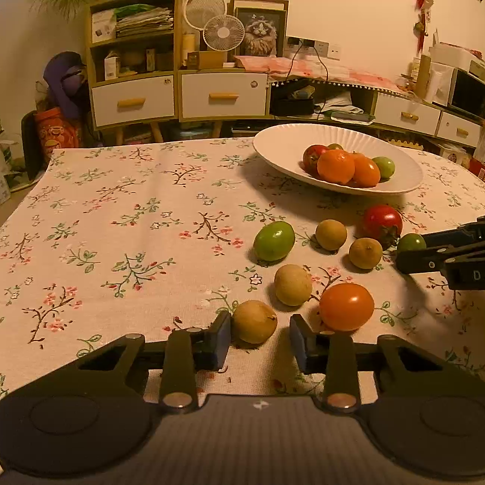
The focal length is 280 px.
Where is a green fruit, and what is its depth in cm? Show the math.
Pixel: (275, 240)
Edges: (253, 248), (294, 234)
Size in the image = sqrt((294 - 253)^2 + (248 - 234)^2) = 43 px
Real size: about 3.4 cm
Distance from the camera = focal length * real size / size in the image = 280 * 3.4 / 43 = 22.1 cm
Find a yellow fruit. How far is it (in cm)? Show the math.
Pixel: (292, 280)
Edges: (293, 264), (293, 306)
Size in the image = 306 - 264 = 42 px
Real size: about 2.7 cm
Distance from the camera = focal length * real size / size in the image = 280 * 2.7 / 42 = 18.0 cm
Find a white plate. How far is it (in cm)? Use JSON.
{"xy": [282, 145], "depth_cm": 34.4}
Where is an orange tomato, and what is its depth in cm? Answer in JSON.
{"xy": [335, 165], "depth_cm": 27.8}
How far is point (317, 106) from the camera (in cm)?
115.5
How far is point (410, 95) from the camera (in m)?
1.143
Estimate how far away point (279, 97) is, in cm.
107.5
